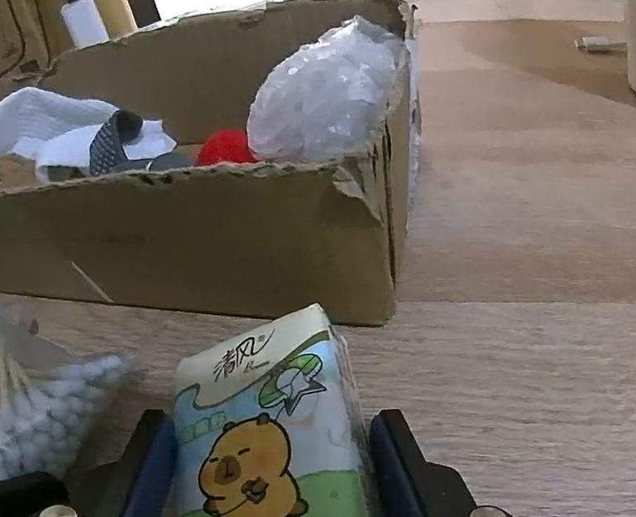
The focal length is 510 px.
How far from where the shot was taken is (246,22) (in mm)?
216

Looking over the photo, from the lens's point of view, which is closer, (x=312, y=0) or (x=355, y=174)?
(x=355, y=174)

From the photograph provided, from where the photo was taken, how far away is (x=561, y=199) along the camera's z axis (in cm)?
18.6

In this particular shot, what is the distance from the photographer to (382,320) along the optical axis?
0.518 feet

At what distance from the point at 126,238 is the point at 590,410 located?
5.75 inches

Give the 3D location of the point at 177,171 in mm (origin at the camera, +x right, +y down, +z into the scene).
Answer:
(-34, -21, 120)

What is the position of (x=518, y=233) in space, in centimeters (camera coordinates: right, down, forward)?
(7.4, -1.0, 17.7)

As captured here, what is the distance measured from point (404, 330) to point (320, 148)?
0.202ft

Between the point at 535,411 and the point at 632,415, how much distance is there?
30 millimetres

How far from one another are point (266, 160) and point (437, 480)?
101 mm

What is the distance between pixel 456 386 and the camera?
0.140m

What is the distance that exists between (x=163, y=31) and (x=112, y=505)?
0.222m

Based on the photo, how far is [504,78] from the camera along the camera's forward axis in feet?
0.880

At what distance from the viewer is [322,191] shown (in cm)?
11.8

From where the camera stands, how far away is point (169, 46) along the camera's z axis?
0.232 m

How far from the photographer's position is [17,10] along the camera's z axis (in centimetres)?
42.8

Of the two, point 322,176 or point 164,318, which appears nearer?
point 322,176

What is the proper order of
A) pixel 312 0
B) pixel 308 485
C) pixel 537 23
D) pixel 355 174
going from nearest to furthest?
pixel 308 485, pixel 355 174, pixel 312 0, pixel 537 23

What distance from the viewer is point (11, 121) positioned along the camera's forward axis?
0.249m

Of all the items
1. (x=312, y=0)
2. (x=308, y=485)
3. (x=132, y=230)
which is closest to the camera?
(x=308, y=485)

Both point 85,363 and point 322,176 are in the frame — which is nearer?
point 322,176

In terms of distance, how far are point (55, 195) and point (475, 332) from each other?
0.134 m

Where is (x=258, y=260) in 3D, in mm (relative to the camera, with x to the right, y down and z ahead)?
(-17, 0, 144)
